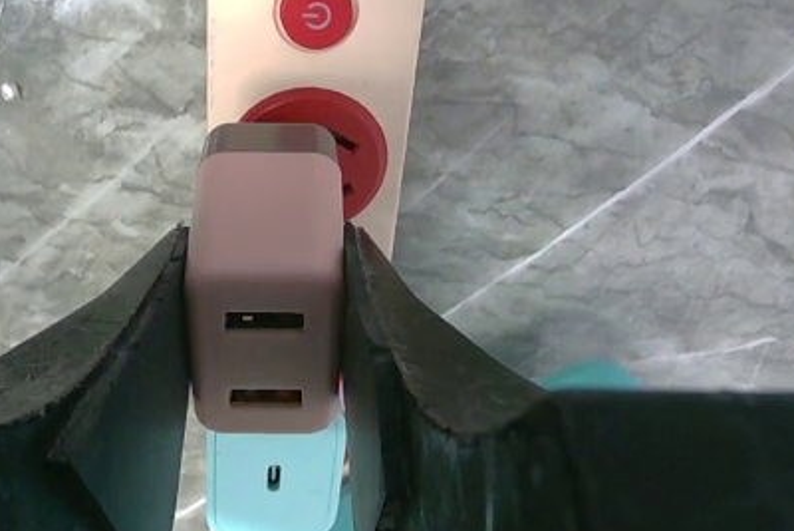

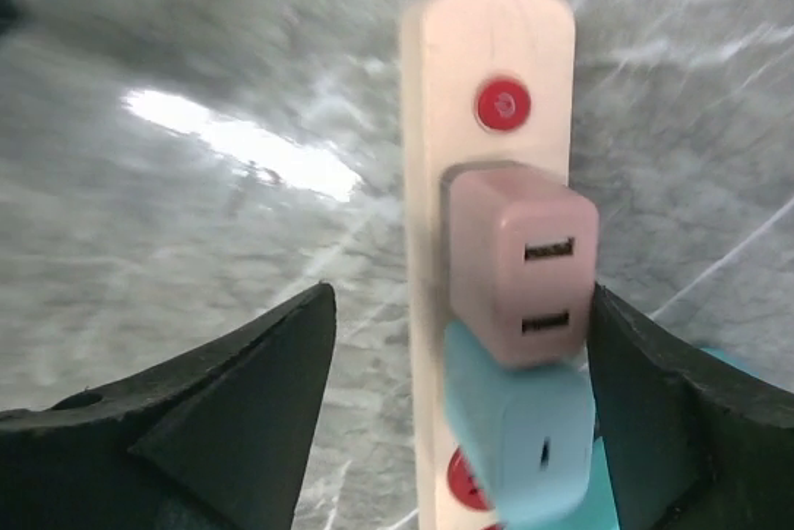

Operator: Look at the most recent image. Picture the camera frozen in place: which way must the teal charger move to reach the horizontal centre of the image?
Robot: left
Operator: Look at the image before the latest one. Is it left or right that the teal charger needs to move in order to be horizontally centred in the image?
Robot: right
